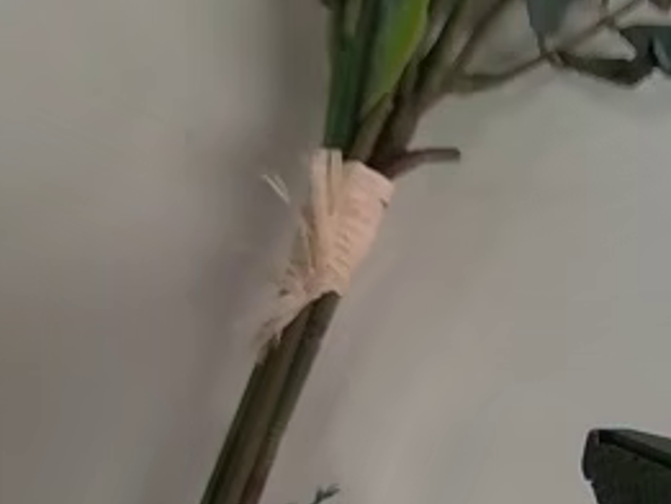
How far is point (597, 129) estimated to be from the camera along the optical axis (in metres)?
0.231

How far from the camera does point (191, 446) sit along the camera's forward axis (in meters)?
0.182

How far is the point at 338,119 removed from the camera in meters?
0.192

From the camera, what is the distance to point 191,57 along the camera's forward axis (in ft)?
0.730

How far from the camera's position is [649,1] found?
0.234 m

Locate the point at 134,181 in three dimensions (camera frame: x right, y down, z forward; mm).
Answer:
(-41, -14, 206)

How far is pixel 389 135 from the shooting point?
196 mm

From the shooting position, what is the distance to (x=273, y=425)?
17.6cm

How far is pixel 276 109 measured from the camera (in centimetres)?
22.0

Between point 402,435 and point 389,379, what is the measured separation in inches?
0.45

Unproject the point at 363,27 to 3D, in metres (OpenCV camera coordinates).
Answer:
(0.004, -0.040, 0.193)

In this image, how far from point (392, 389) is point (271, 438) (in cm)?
3.0

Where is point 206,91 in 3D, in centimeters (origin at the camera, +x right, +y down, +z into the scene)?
(-2.8, -3.4, 21.9)

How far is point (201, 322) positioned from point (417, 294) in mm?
43

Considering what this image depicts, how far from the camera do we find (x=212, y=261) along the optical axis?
0.658 feet
